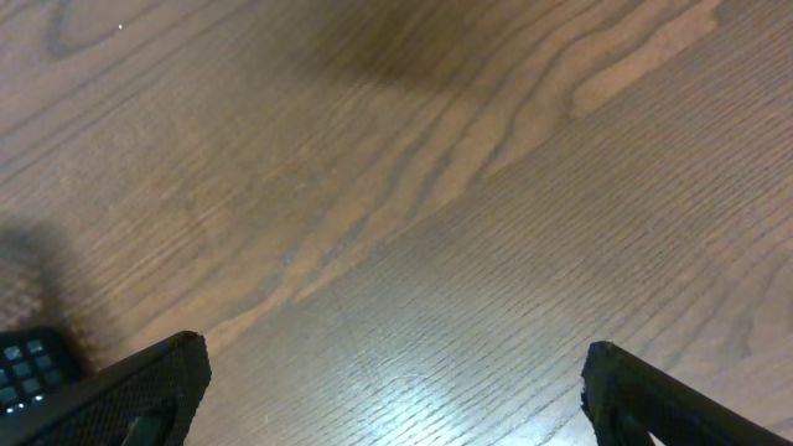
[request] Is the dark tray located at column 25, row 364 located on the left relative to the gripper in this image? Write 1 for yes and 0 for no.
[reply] 1
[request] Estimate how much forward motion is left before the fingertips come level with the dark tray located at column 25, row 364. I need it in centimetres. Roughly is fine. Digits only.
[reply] 13
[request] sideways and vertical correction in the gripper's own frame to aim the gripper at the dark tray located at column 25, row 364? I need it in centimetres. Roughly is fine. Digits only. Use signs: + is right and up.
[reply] [-24, -12]
